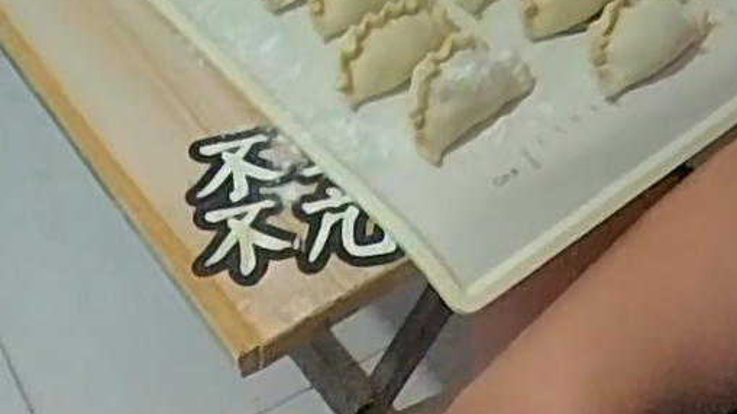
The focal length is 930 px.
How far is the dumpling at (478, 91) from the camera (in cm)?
35.6
